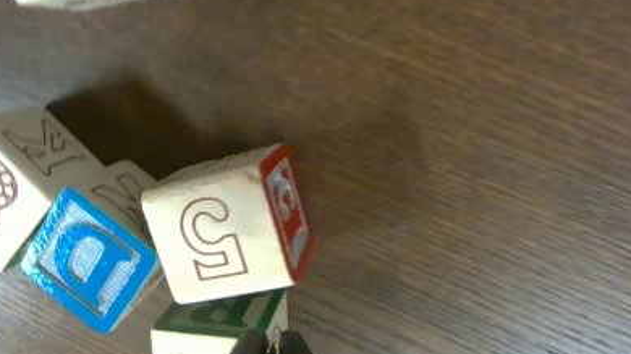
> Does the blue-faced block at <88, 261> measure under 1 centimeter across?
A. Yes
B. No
B
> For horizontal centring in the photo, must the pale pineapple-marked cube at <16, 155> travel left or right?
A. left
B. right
B
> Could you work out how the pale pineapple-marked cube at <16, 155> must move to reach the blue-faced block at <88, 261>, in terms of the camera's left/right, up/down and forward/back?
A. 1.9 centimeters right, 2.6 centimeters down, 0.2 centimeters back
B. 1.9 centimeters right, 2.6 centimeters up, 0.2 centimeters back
A
